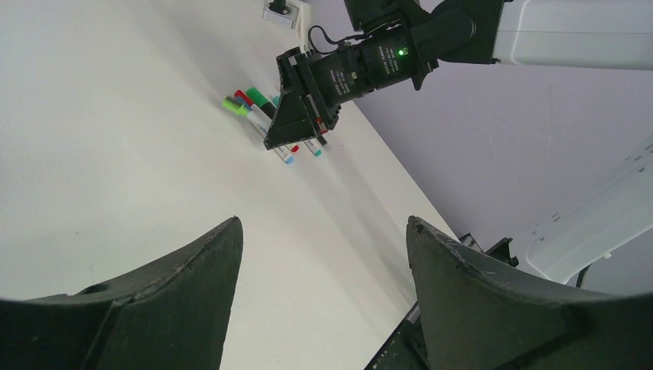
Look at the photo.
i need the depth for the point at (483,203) Approximately 707 millimetres.
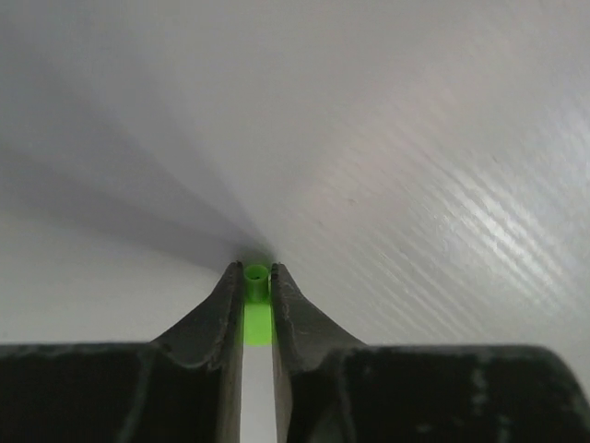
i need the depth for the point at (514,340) Approximately 194 millimetres.
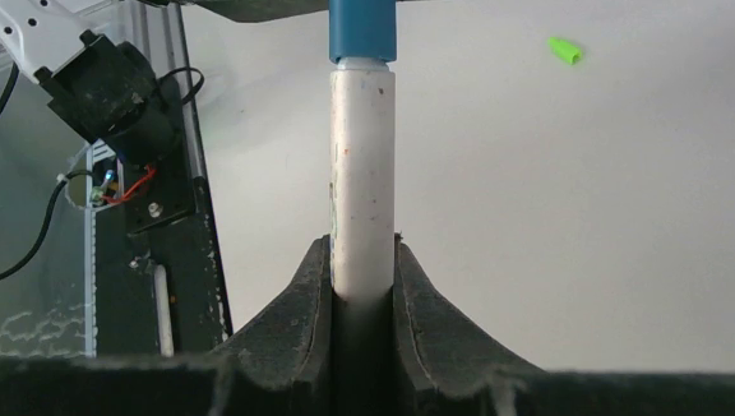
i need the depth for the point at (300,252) Approximately 485 millimetres.
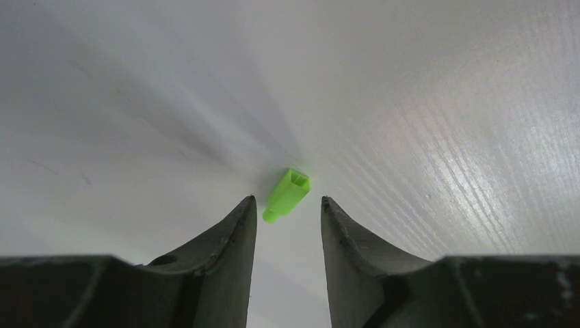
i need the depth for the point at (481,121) Approximately 140 millimetres.
